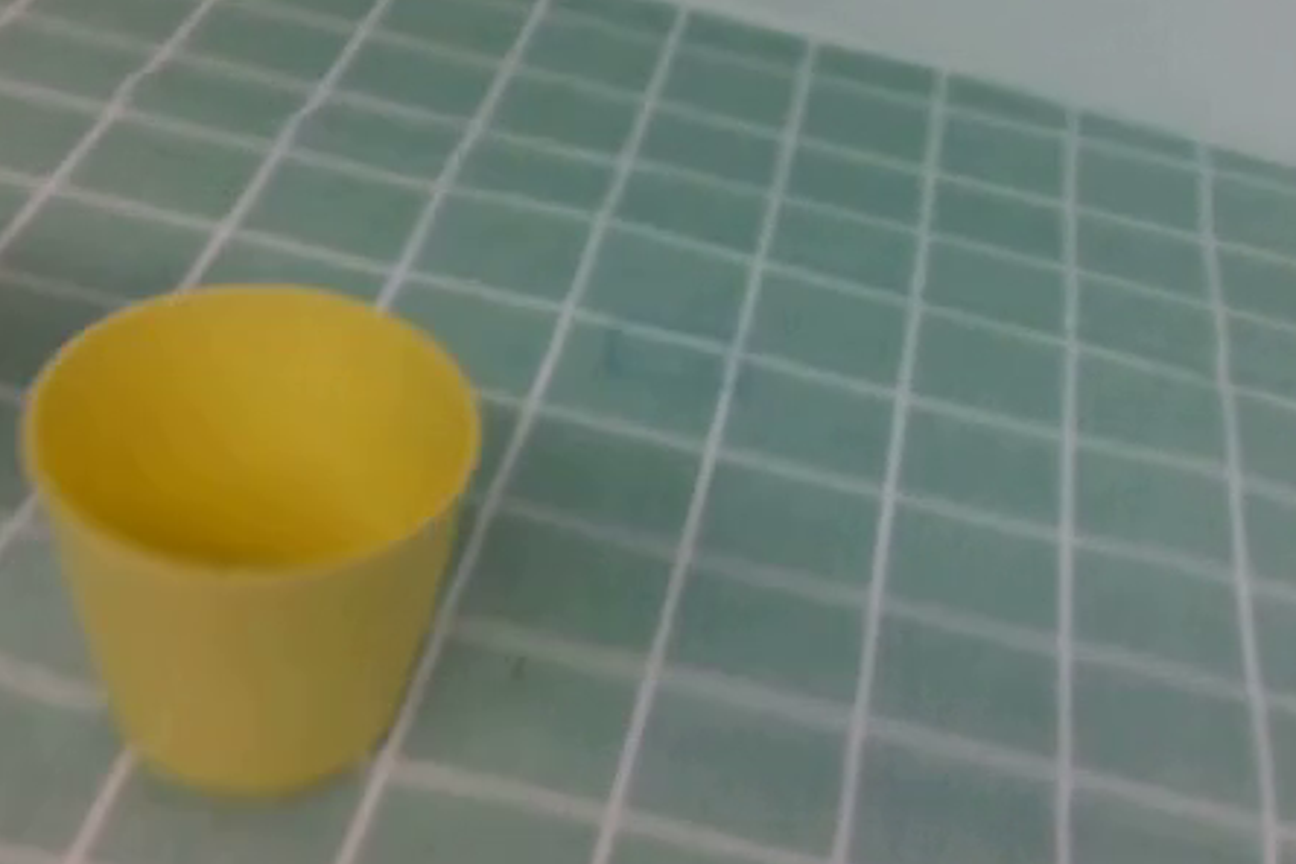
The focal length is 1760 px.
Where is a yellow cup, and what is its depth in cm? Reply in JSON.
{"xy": [249, 453], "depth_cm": 37.8}
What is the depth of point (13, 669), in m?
0.369
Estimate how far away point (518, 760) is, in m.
0.379
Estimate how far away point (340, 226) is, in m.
0.505
